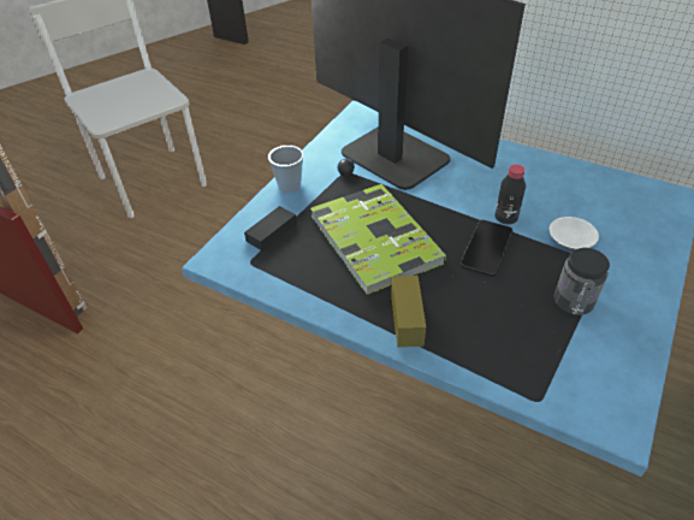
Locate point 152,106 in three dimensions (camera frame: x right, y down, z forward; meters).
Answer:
(-0.845, -0.665, 2.502)

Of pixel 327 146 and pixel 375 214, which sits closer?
pixel 375 214

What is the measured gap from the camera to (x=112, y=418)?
195.6cm

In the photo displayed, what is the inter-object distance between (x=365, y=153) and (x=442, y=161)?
180mm

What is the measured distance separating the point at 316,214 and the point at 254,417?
1.012 metres

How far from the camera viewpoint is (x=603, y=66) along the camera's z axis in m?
1.245

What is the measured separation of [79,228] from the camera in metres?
2.650

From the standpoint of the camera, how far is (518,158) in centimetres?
134.6

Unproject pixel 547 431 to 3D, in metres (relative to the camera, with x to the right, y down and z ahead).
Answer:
(0.305, 0.260, 0.880)

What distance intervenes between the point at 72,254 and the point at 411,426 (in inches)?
64.91

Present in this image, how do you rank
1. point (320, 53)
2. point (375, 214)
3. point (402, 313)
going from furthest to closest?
point (320, 53), point (375, 214), point (402, 313)

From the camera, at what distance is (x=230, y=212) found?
270.0cm

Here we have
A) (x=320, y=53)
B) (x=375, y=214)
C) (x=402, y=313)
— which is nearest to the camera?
(x=402, y=313)

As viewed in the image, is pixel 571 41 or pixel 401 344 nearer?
pixel 401 344

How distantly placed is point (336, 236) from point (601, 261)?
48.1 centimetres

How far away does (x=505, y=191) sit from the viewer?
1.137 meters

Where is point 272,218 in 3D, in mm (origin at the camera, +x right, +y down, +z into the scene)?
(-152, -85, 1178)

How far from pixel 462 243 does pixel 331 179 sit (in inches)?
13.46

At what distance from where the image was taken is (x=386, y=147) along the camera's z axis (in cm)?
131.9

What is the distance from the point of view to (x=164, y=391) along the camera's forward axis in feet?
6.641

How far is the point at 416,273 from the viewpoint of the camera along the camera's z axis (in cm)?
109.4

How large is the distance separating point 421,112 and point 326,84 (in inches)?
11.82
